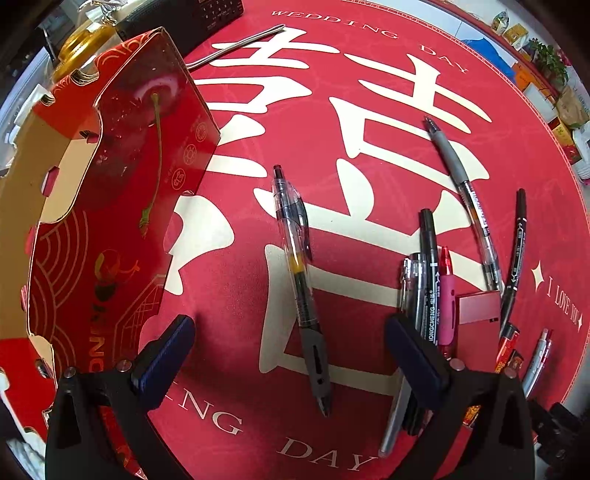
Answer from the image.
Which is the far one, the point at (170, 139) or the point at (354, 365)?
point at (354, 365)
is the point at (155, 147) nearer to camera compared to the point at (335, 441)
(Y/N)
Y
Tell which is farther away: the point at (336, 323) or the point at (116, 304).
point at (336, 323)
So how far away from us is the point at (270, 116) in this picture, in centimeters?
13.4
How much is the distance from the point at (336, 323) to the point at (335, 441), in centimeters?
8.0
